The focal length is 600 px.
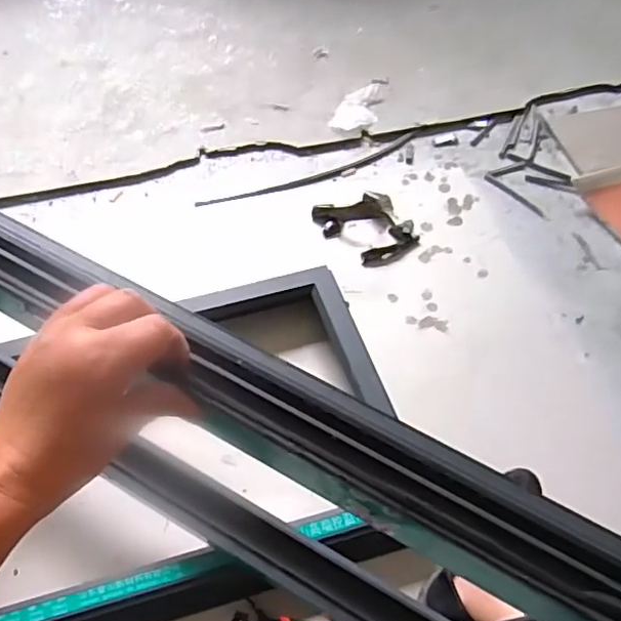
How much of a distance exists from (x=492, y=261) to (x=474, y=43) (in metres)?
0.67

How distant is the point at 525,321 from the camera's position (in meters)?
1.10

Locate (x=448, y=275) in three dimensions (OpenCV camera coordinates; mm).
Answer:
(246, -60, 1148)

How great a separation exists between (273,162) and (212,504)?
75.2cm

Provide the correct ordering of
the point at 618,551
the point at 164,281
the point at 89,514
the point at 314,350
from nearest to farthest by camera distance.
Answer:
the point at 618,551 → the point at 89,514 → the point at 314,350 → the point at 164,281

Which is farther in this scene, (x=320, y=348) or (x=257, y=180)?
(x=257, y=180)

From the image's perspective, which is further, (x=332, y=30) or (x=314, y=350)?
(x=332, y=30)

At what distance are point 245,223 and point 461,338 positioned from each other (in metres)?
0.45

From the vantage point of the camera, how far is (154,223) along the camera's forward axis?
1.15m

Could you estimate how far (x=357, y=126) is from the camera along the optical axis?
132.9 cm

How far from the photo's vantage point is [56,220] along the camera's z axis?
1.11 m

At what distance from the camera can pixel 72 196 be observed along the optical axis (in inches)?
45.02

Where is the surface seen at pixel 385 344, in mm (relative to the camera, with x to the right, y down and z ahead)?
(124, 62, 1045)

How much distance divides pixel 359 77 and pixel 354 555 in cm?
107.4

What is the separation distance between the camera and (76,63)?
4.509 ft

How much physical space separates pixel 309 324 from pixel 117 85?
0.75 metres

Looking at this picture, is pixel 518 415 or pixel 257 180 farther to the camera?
pixel 257 180

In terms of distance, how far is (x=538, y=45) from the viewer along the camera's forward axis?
5.360 ft

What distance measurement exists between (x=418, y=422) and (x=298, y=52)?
93.2cm

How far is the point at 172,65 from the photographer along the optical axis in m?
1.40

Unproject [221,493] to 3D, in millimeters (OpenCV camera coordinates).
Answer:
(-114, 235, 737)

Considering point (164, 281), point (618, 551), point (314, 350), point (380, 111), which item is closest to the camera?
point (618, 551)

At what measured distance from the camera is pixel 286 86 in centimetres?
137.5
